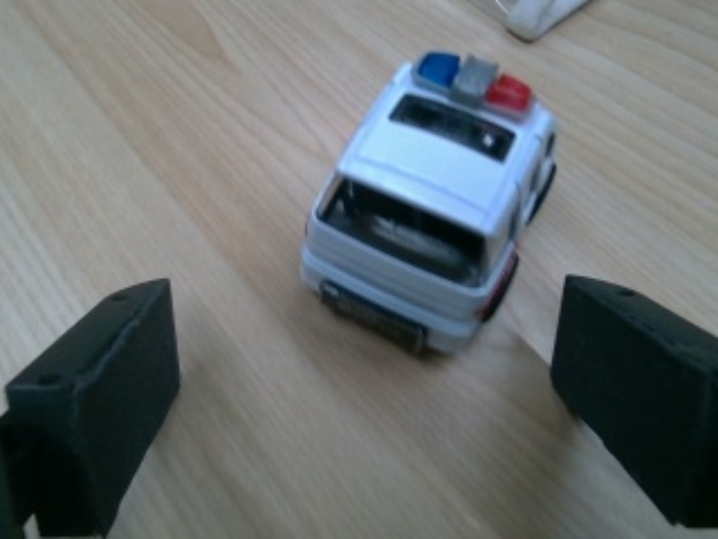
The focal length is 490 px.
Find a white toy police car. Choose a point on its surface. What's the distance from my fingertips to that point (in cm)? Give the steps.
Where the fingertips would meet: at (363, 297), depth ≈ 11.2 cm
White toy police car: at (425, 207), depth ≈ 7.8 cm
Forward = object depth - fingertip depth = 7.8 - 11.2 = -3.4 cm
Right of the fingertips ≈ 0.7 cm
Down from the fingertips ≈ -1.6 cm
Distance = √(forward² + right² + down²) = √((-3.4)² + 0.7² + (-1.6)²) = 3.8 cm
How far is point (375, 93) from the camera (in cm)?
14.3
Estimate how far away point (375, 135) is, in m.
0.083
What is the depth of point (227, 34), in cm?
15.5
